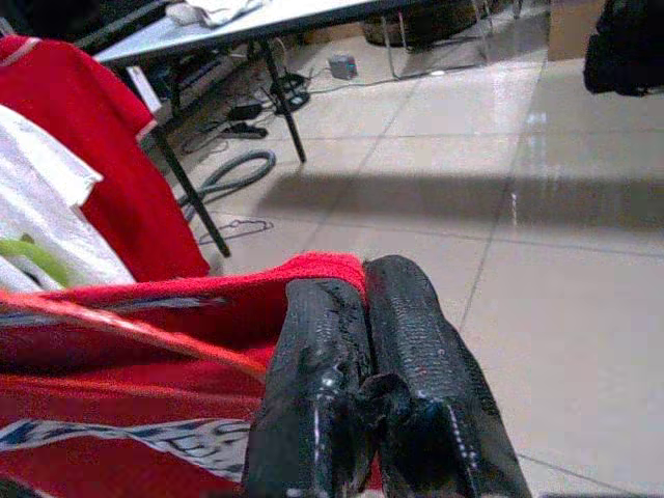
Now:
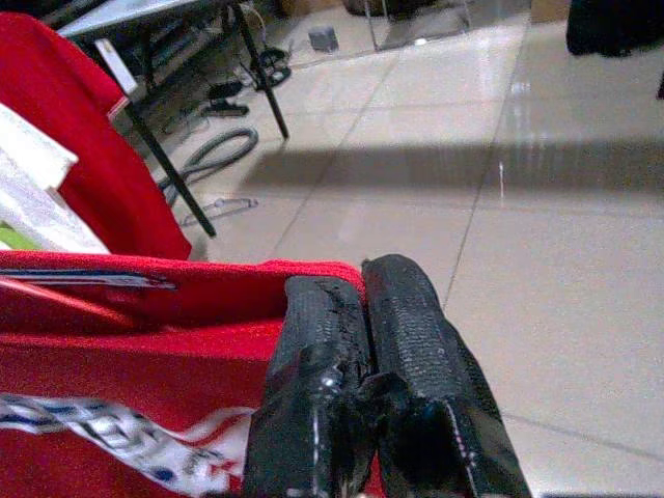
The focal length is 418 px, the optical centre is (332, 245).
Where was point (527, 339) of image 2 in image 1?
[542, 376]
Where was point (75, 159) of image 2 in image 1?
[100, 178]
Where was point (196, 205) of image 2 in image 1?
[212, 224]
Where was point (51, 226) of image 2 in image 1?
[72, 240]
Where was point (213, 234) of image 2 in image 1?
[228, 255]
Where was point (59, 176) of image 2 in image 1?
[84, 194]
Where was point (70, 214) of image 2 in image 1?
[90, 228]
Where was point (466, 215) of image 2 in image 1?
[481, 246]
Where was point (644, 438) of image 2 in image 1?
out of view
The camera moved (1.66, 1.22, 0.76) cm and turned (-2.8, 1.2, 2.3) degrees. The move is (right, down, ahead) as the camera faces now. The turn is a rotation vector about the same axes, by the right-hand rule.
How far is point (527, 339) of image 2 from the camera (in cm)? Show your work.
In image 1: (542, 376)
Lens distortion: small
Corrected for the turn = (542, 376) rotated by (2.8, -1.2, -2.3) degrees = (533, 345)
Disparity in x = 533 - 527 = 6 px, too small to triangulate
Depth by eye: about 85.9 cm
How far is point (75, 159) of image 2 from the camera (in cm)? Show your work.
In image 1: (100, 178)
Lens distortion: small
Corrected for the turn = (100, 178) rotated by (2.8, -1.2, -2.3) degrees = (83, 166)
Disparity in x = 83 - 75 = 8 px, too small to triangulate
Depth by eye: about 85.2 cm
